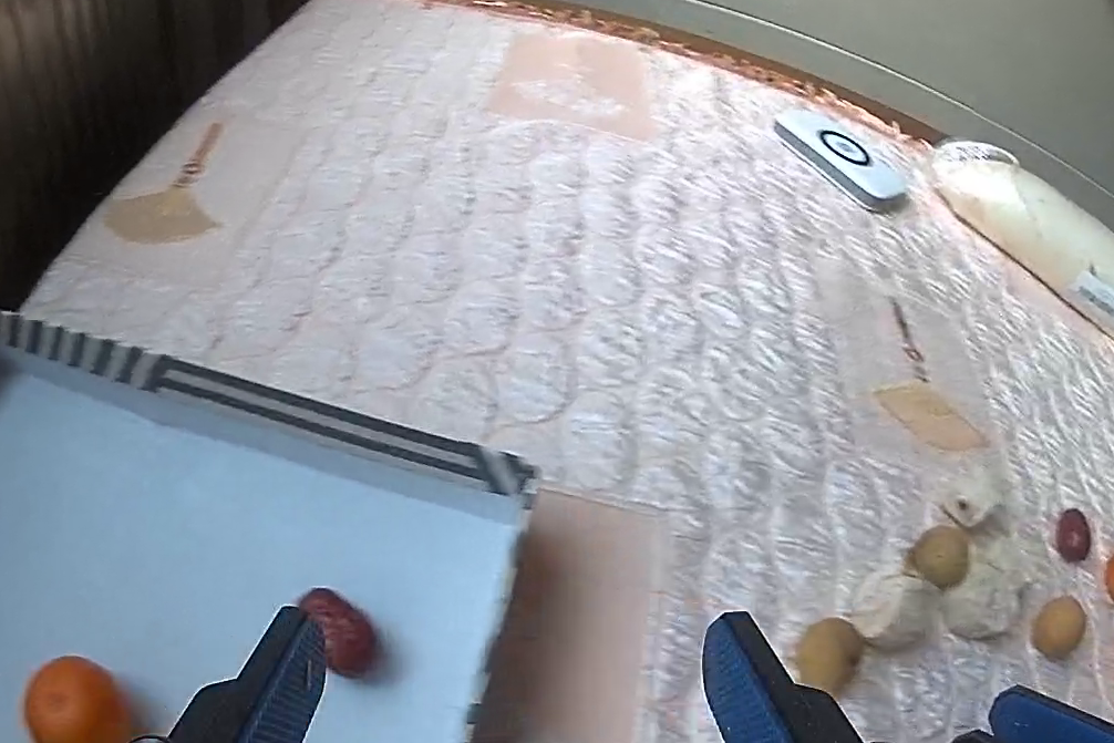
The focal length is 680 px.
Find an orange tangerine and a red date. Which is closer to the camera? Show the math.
Orange tangerine: pixel (75, 711), depth: about 14.5 cm
Red date: pixel (344, 630), depth: about 18.2 cm
Depths: 14.5 < 18.2
Answer: orange tangerine
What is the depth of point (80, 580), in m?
0.19
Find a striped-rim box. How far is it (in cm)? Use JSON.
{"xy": [322, 412], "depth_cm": 20.0}
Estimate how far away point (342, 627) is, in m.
0.18
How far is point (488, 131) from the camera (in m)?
0.36
